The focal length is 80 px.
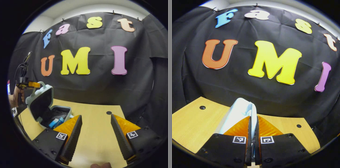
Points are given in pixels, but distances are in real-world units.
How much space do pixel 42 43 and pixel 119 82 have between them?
1289 millimetres

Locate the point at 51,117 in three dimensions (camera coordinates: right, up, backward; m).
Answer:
(-0.279, -0.298, -0.535)

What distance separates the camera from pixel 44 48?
939 millimetres

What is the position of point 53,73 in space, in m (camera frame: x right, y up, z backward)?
(-0.402, 0.157, -0.943)

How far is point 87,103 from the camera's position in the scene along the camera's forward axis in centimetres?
84.7

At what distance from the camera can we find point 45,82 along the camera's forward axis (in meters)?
1.017

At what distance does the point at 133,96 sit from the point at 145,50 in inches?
24.37

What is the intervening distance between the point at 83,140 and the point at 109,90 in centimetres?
57.2

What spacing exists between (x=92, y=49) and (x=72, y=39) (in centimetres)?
33.7

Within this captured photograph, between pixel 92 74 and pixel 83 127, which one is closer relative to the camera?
pixel 83 127

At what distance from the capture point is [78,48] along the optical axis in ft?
2.515

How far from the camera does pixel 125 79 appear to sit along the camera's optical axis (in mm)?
671

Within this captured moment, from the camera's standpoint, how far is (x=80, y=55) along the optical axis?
0.760 m

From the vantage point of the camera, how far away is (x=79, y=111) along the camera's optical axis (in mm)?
701

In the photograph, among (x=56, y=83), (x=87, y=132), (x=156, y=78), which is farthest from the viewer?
(x=56, y=83)

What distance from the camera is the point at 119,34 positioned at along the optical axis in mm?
585

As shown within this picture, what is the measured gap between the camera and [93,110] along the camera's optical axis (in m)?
0.700

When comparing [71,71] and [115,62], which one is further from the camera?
[71,71]

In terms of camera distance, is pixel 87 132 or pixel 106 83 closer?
pixel 87 132

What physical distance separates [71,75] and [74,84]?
111 millimetres

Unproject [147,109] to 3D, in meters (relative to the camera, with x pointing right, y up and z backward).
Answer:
(0.782, -0.353, -0.663)

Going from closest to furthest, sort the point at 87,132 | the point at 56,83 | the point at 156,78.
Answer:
1. the point at 87,132
2. the point at 156,78
3. the point at 56,83

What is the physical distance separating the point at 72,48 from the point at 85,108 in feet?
2.507
